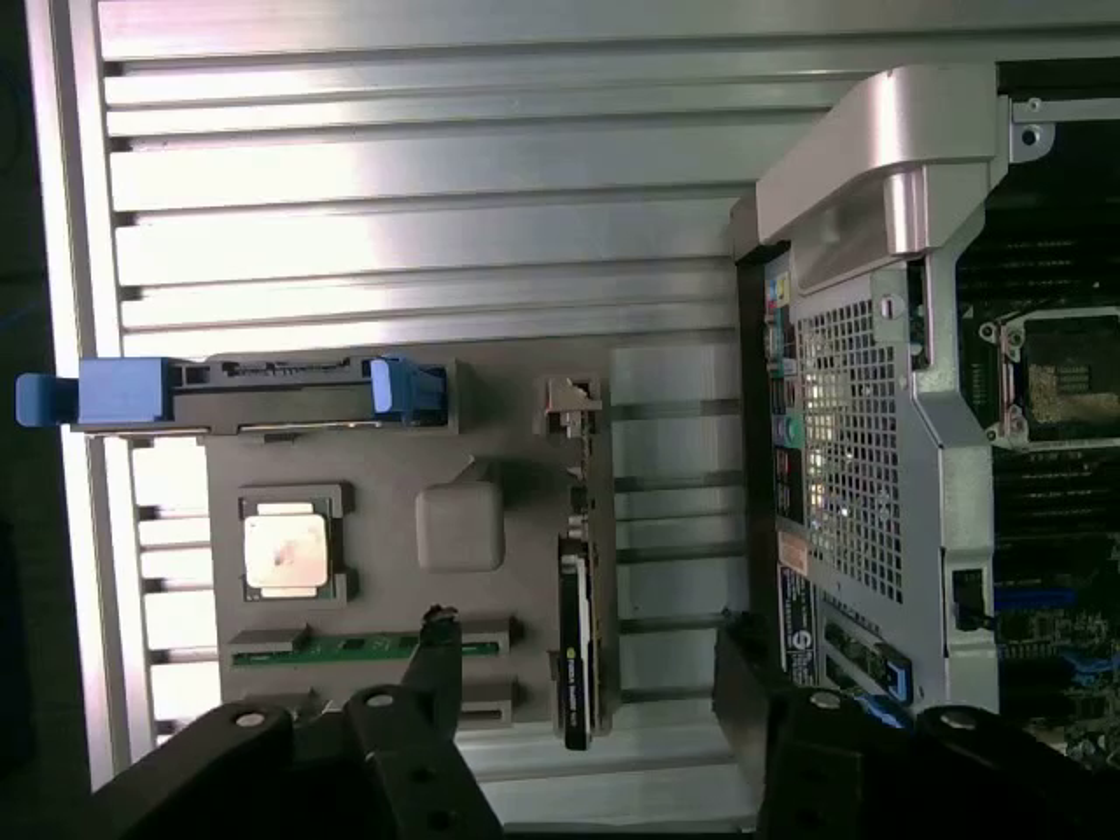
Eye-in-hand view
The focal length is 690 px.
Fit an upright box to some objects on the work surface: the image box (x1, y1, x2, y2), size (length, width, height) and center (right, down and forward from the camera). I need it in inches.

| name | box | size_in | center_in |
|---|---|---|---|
| silver computer case | [733, 65, 1012, 710] | [8.9, 1.8, 6.6] | [4.7, 0.1, 11.7] |

